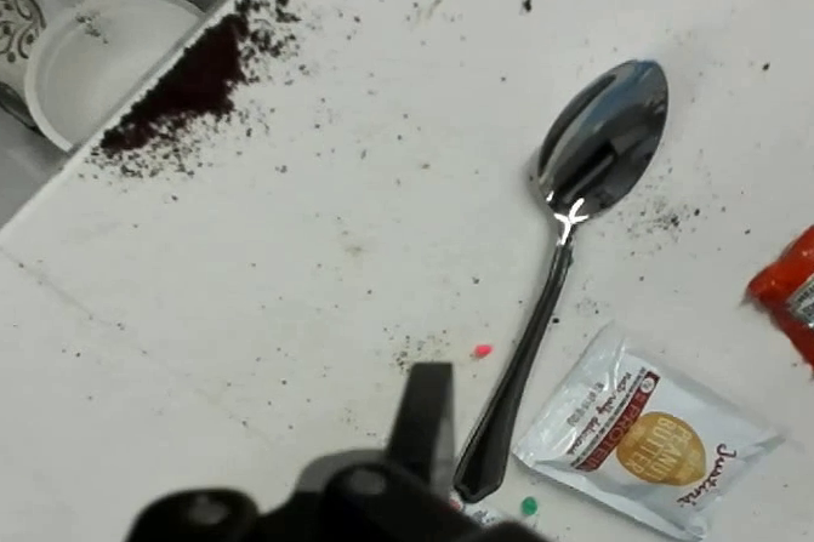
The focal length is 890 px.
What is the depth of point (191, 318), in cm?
31.4
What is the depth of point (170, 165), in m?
0.290
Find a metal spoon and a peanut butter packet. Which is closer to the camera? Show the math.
Metal spoon: at (601, 142), depth ≈ 31.2 cm
Peanut butter packet: at (652, 433), depth ≈ 37.7 cm
Depths: 31.2 < 37.7
Closer: metal spoon
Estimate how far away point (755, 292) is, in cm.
36.8
